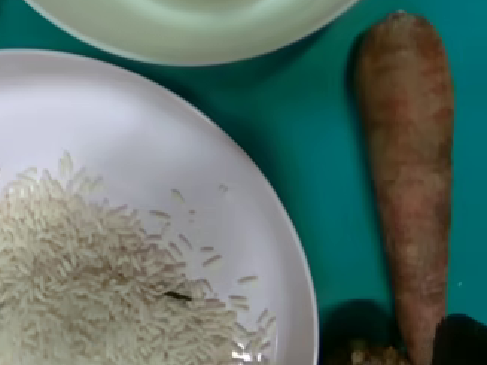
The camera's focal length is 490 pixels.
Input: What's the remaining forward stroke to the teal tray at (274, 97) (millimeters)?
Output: ~86 mm.
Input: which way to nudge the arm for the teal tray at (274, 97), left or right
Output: Right.
